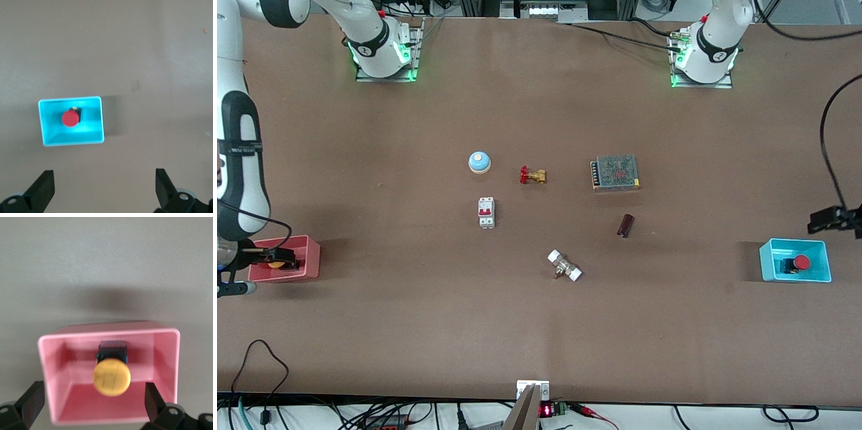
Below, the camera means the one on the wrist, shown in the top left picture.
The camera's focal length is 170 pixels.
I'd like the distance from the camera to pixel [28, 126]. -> Approx. 18.8 inches
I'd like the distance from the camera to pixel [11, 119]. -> Approx. 18.7 inches
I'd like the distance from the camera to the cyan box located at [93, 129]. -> Approx. 18.6 inches
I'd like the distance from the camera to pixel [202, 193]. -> Approx. 19.1 inches
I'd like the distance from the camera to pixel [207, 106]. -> Approx. 17.8 inches
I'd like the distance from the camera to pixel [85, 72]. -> Approx. 17.8 inches
